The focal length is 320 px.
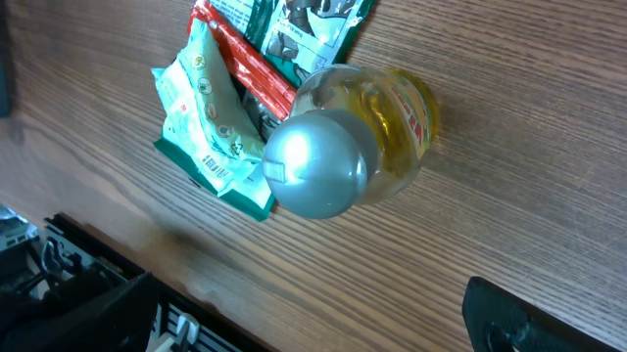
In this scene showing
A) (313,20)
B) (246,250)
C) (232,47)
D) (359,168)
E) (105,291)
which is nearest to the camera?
(359,168)

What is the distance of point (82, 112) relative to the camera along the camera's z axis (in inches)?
15.01

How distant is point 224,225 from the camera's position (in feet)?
1.106

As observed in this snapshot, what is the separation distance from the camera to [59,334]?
0.060 metres

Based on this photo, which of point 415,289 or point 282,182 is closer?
point 282,182

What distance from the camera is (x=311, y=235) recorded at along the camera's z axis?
294mm

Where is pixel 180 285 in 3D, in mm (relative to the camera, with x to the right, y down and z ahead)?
(-164, 139, 400)

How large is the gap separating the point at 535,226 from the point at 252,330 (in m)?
0.307

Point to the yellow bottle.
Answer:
[377, 116]

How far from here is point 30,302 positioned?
329 millimetres

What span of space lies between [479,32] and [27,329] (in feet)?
1.507

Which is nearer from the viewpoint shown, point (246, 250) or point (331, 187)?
point (331, 187)

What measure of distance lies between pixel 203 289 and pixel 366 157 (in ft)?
1.181

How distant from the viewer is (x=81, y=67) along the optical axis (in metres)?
0.358

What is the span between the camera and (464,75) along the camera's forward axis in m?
0.206

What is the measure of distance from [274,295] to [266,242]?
0.063 metres

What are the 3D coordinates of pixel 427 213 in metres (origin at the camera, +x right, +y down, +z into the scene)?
(0.090, 0.029, 0.243)

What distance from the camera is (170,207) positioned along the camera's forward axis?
36.5cm
